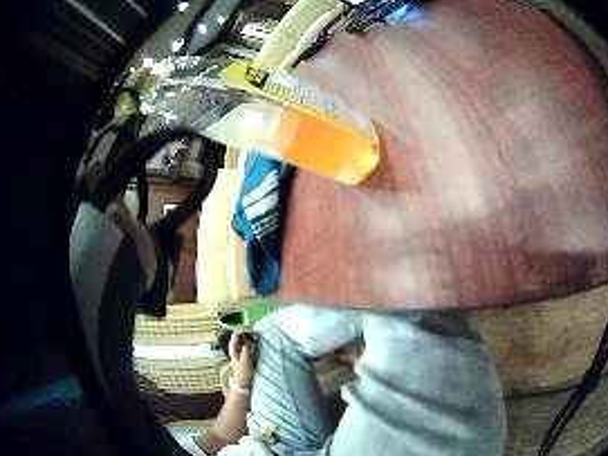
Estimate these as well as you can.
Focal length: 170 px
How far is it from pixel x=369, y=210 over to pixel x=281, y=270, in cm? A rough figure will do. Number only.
17
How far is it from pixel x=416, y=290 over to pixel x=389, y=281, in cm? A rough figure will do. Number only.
2
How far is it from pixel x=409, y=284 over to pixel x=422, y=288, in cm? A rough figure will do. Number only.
1
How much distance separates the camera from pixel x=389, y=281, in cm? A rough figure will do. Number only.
9
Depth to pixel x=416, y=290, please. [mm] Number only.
76
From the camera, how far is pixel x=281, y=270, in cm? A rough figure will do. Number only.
25
